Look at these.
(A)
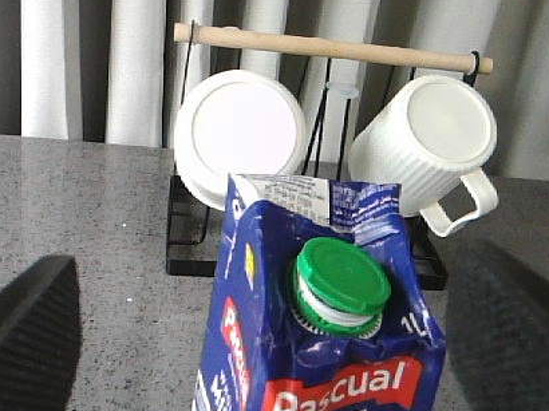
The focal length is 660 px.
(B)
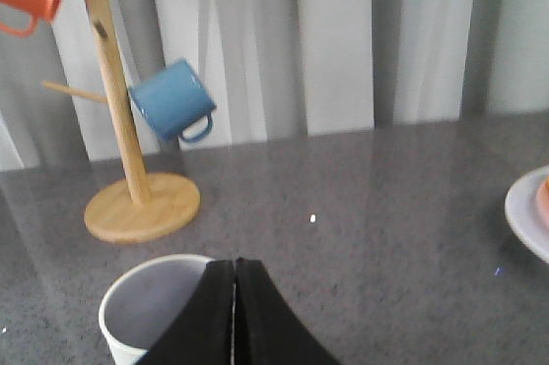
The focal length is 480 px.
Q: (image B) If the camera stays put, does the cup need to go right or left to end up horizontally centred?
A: right
